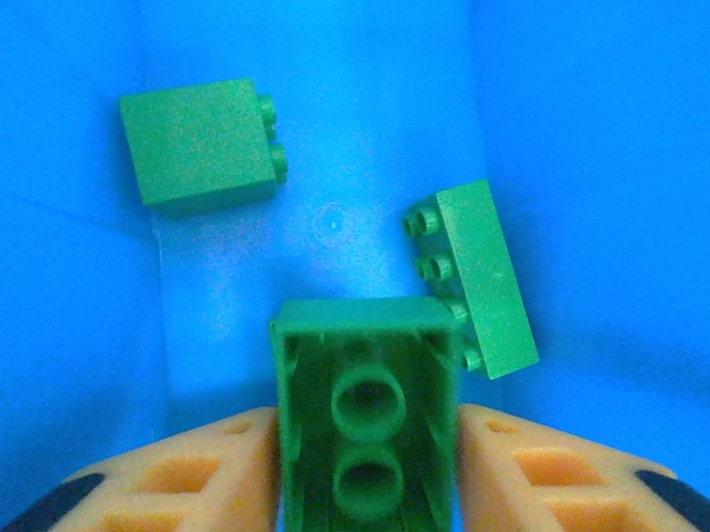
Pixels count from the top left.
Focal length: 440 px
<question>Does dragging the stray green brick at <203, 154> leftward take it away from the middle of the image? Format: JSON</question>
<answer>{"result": "yes"}</answer>
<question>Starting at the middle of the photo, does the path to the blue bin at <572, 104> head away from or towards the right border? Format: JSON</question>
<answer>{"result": "towards"}</answer>
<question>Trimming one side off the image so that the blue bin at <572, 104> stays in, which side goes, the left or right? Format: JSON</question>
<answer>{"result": "left"}</answer>
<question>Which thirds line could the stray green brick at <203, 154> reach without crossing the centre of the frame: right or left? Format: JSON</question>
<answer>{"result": "left"}</answer>
